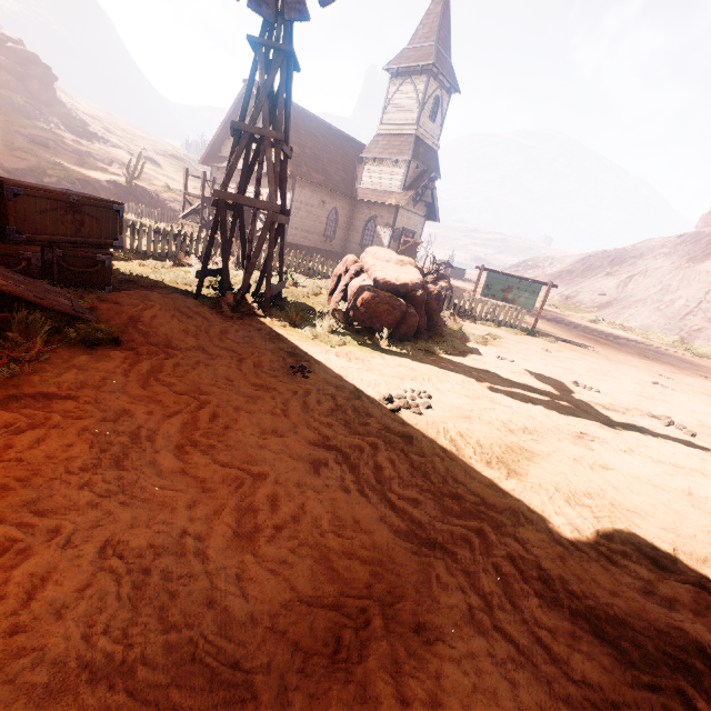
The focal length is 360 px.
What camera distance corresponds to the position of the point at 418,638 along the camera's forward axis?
2100 mm

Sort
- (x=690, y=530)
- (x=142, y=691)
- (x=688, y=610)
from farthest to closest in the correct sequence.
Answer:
1. (x=690, y=530)
2. (x=688, y=610)
3. (x=142, y=691)

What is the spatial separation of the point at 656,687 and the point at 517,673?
927 mm

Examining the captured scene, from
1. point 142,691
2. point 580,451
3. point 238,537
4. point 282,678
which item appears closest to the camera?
point 142,691

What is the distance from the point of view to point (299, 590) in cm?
222

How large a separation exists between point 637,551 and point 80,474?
191 inches

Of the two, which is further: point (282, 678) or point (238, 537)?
point (238, 537)

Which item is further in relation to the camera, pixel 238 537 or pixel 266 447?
pixel 266 447

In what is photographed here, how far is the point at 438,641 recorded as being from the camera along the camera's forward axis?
6.84ft

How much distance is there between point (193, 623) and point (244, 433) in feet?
6.18

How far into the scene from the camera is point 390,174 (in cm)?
2484

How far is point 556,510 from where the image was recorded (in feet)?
11.9

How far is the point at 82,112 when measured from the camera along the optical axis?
50.1 metres

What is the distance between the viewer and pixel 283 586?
2205 millimetres

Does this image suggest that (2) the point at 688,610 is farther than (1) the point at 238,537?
Yes

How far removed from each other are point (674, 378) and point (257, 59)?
55.0 feet

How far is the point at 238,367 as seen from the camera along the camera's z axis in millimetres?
5215

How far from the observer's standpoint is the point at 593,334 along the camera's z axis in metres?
22.2

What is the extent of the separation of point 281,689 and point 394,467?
2179 mm

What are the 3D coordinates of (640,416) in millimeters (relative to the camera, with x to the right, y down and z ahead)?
(6087, 1293, 7594)

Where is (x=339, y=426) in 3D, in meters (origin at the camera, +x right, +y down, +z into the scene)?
(-0.19, 0.84, 4.25)

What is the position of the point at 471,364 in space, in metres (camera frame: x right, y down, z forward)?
(2.72, 0.22, 8.34)

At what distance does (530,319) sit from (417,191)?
12.2 metres
